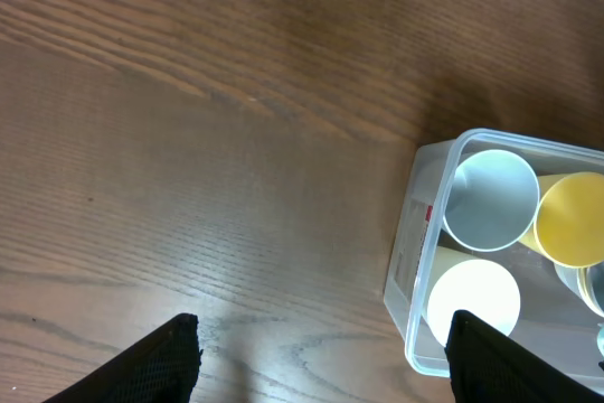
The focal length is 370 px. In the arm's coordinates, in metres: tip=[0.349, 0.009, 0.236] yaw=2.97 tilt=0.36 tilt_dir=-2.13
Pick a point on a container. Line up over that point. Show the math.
Container: at (555, 330)
Spot straight below the gripper: (277, 205)
Gap right in the image ≈ 0.301 m
Gap up in the image ≈ -0.141 m
Image right, in the arm's axes = (cos(yaw), sin(yaw)) = (cos(2.97), sin(2.97)) = (-0.985, 0.171)
Image up, in the arm's axes = (-sin(yaw), cos(yaw)) = (-0.171, -0.985)
Move = gap right * image right + gap up * image up = 0.301 * (-0.985, 0.171) + (-0.141) * (-0.171, -0.985) = (-0.272, 0.190) m
New position = tip + move = (0.349, 0.009) + (-0.272, 0.190) = (0.077, 0.199) m
Distance to move = sqrt((-0.272)^2 + 0.190^2) = 0.332 m
Lined up already (within 0.02 m)? 0.332 >= 0.02, so no
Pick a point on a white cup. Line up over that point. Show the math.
White cup: at (493, 202)
Spot straight below the gripper: (277, 205)
Gap right in the image ≈ 0.183 m
Gap up in the image ≈ 0.008 m
Image right, in the arm's axes = (cos(yaw), sin(yaw)) = (cos(2.97), sin(2.97)) = (-0.985, 0.171)
Image up, in the arm's axes = (-sin(yaw), cos(yaw)) = (-0.171, -0.985)
Move = gap right * image right + gap up * image up = 0.183 * (-0.985, 0.171) + 0.008 * (-0.171, -0.985) = (-0.182, 0.023) m
New position = tip + move = (0.349, 0.009) + (-0.182, 0.023) = (0.167, 0.032) m
Distance to move = sqrt((-0.182)^2 + 0.023^2) = 0.183 m
Lined up already (within 0.02 m)? 0.183 >= 0.02, so no
